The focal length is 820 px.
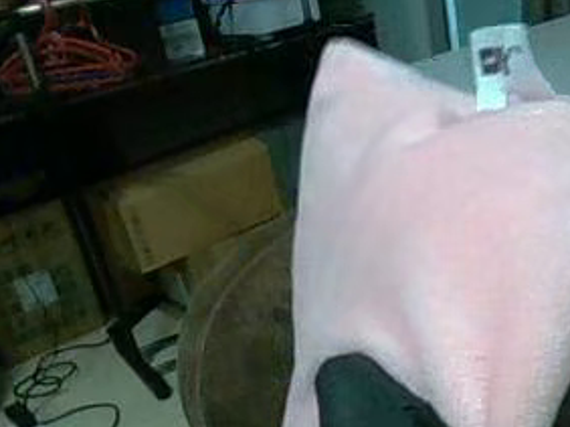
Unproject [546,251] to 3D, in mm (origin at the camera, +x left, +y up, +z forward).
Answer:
(-25, -4, 77)

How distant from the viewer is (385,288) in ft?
0.289

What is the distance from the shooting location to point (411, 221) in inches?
3.69

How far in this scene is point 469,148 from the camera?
9.9 centimetres

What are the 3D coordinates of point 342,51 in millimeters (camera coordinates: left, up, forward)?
(-13, 34, 181)

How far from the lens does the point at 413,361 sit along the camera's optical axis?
0.075 meters

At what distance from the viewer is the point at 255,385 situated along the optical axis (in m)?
0.886

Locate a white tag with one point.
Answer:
(494,61)

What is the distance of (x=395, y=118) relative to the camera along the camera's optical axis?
131 millimetres

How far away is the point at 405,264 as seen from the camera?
8.8 cm

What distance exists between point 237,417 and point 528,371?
33.73 inches

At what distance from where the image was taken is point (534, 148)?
9.3 cm
